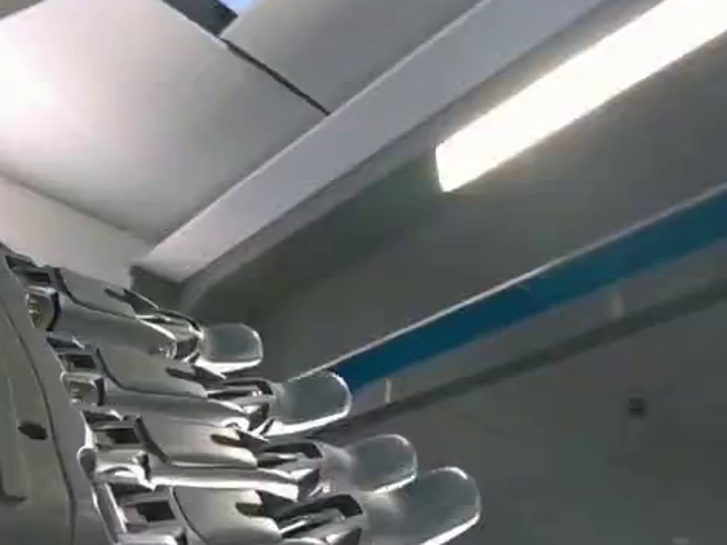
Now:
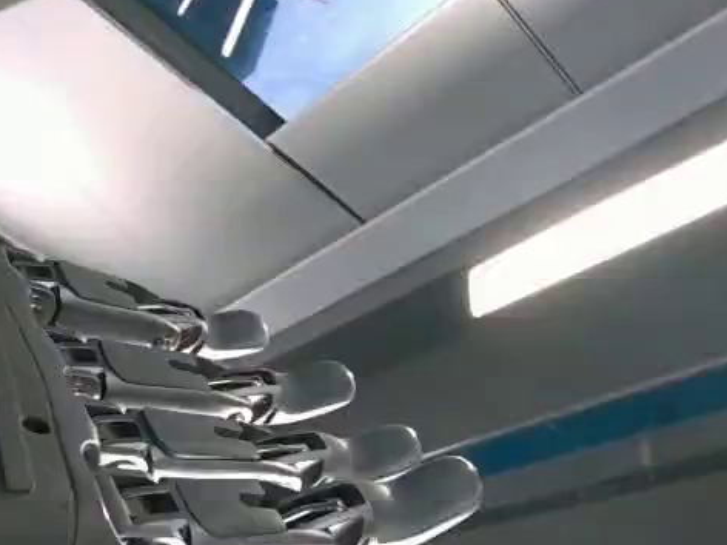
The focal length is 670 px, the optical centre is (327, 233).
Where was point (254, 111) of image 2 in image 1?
[206, 8]
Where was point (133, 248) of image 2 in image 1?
[100, 167]
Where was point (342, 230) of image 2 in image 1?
[307, 123]
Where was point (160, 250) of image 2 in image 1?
[126, 165]
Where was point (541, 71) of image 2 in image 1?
out of view
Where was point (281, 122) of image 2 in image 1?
[232, 16]
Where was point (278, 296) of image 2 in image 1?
[248, 198]
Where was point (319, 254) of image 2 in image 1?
[288, 150]
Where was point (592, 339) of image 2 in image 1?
[563, 205]
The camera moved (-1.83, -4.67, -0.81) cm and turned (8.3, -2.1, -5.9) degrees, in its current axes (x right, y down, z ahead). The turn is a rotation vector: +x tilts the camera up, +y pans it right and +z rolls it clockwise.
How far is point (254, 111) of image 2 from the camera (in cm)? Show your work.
Match in image 1: (206, 8)
Lens distortion: small
With the camera's turn undone = (206, 8) rotated by (-8.3, 2.1, 5.9) degrees = (253, 103)
Shift in y = 103 - 111 = -8 px, too small to triangulate
Estimated depth ≈ 305.7 cm
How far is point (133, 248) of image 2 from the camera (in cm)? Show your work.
Match in image 1: (100, 167)
Lens distortion: small
With the camera's turn undone = (100, 167) rotated by (-8.3, 2.1, 5.9) degrees = (131, 243)
Shift in y = 243 - 248 = -5 px, too small to triangulate
Estimated depth ≈ 364.6 cm
